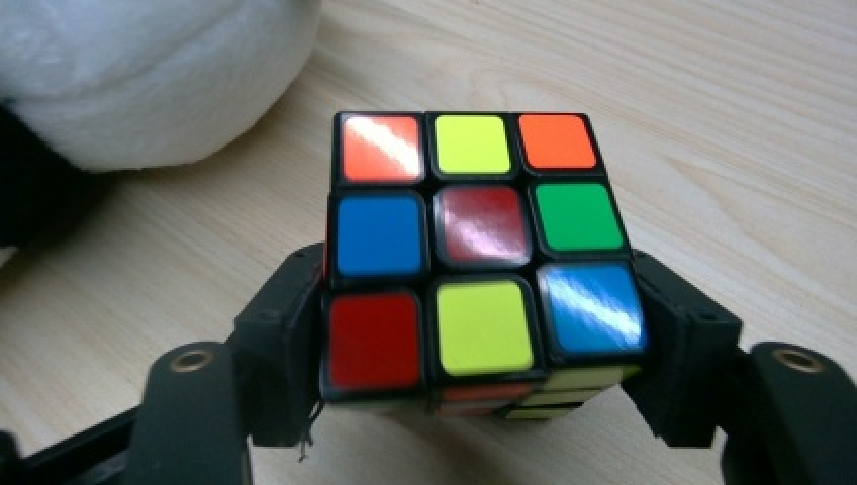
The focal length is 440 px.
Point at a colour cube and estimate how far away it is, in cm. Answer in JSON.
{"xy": [484, 312], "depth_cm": 7.1}
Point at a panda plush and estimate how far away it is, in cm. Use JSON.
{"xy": [140, 79], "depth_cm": 9.9}
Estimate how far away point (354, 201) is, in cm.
7.9
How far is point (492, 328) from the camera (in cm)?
7.0
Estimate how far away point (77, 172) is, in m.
0.131
